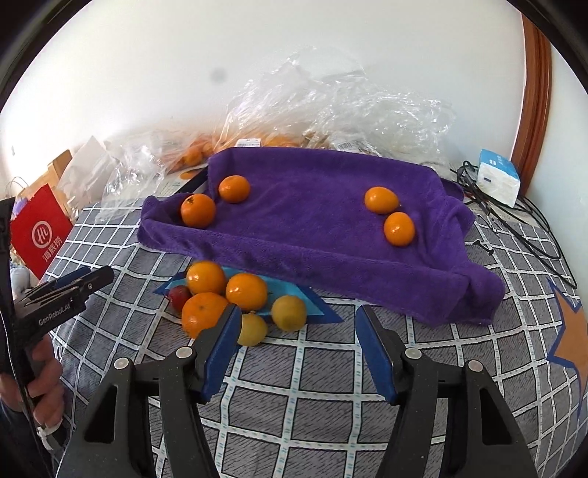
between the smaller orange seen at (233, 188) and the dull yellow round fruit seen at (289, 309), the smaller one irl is the dull yellow round fruit.
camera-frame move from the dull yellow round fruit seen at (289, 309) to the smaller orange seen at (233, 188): 73 mm left, 117 mm up and 108 mm forward
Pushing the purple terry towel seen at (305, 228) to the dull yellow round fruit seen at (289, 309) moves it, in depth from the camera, closer
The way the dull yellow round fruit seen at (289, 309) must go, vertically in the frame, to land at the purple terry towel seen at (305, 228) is up.
